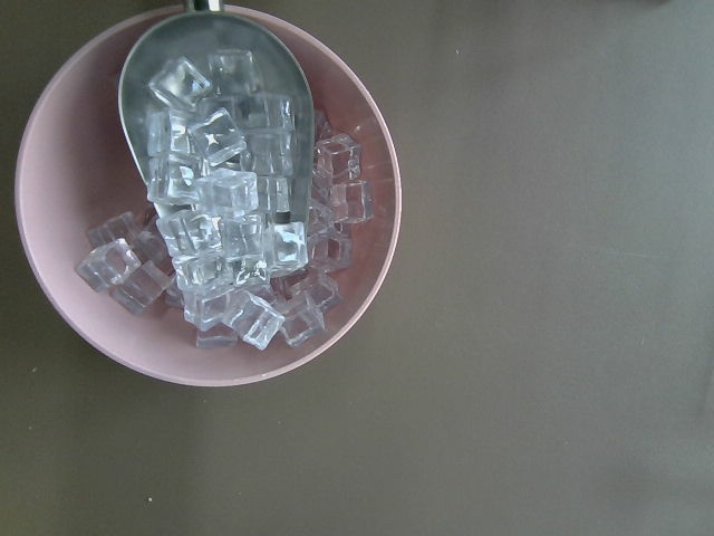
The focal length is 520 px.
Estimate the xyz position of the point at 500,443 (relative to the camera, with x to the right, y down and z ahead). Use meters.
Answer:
(0.110, 0.137, 0.398)

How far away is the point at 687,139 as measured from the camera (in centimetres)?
38.7

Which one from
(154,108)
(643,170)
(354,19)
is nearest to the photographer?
(154,108)

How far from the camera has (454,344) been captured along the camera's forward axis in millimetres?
388

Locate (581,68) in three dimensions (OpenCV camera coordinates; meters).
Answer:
(0.163, -0.144, 0.376)

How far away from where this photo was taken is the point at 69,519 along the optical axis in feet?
1.24

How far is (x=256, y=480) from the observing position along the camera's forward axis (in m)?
0.39

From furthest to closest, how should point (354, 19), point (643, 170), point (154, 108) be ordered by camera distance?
point (643, 170) → point (354, 19) → point (154, 108)

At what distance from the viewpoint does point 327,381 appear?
38.3 cm

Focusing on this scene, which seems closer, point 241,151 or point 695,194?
point 241,151

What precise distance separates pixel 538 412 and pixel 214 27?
343 millimetres

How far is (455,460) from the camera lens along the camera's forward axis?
1.301 feet

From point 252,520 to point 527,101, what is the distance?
37.2cm

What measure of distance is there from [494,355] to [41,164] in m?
0.32

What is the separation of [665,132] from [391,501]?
1.142 feet

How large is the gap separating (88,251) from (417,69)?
24.9 centimetres

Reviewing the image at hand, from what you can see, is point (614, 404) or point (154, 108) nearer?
point (154, 108)

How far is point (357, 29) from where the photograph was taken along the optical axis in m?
0.36

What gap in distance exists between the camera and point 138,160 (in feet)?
0.89

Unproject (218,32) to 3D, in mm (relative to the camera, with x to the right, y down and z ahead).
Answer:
(-69, -115, 254)

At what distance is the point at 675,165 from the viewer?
0.39 metres
